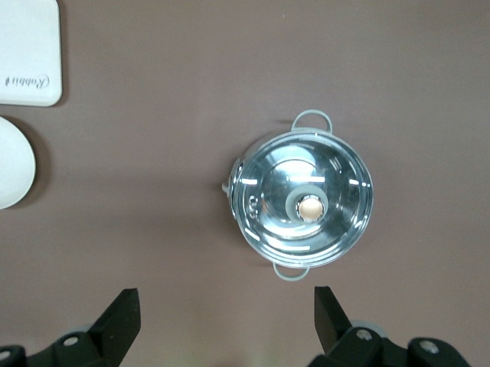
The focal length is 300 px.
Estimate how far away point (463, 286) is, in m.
0.68
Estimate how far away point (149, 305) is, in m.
0.67
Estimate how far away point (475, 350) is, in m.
0.71
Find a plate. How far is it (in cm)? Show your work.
Pixel: (17, 160)
Edges: (17, 128), (17, 202)
Apparent size = 202 − 128 = 74 px
Physical size ≈ 15.3 cm
Depth = focal length × physical size ÷ apparent size = 300 × 15.3 ÷ 74 = 62.0 cm
